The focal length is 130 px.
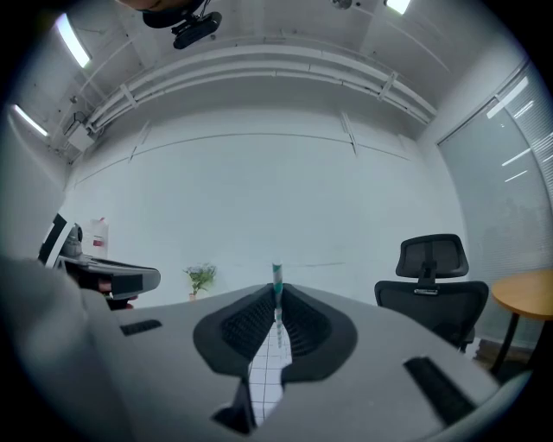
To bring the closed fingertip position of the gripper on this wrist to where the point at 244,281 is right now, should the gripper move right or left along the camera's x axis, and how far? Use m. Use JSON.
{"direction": "left", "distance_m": 0.210}

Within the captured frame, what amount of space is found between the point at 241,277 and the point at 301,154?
106.5cm

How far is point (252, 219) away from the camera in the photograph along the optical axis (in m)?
0.891

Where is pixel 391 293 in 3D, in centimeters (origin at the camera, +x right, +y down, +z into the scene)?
(53.9, 35.0, 45.3)

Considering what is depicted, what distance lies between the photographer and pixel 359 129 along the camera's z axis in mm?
1267

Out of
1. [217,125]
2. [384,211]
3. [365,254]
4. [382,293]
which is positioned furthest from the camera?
[217,125]

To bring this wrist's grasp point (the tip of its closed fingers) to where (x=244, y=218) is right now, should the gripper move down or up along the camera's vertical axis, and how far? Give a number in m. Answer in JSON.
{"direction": "up", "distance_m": 0.064}

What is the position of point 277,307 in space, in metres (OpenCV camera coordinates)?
(0.000, 0.077, 0.103)

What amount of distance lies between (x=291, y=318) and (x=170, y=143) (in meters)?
1.722

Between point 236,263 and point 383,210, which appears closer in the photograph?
point 236,263

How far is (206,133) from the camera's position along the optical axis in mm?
1065

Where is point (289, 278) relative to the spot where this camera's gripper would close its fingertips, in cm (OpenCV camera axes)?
(8.3, 32.8, 70.5)

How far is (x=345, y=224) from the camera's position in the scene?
92.3 cm

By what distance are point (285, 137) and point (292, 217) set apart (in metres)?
0.762

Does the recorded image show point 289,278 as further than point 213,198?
No

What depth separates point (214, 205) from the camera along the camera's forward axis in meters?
0.896

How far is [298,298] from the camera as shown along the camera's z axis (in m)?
0.081

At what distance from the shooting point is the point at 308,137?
43.43 inches

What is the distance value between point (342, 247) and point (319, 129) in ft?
3.943

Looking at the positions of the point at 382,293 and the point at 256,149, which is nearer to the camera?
the point at 382,293

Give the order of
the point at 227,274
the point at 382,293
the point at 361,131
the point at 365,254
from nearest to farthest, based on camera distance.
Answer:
the point at 382,293
the point at 227,274
the point at 365,254
the point at 361,131

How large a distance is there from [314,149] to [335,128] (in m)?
0.534

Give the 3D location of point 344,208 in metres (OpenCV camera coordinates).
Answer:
(0.516, -0.093, 0.952)

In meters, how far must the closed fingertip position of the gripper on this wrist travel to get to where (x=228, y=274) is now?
0.819

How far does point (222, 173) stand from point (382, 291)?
1304 mm

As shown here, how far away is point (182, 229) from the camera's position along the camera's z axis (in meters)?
0.840

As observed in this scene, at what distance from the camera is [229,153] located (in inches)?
39.83
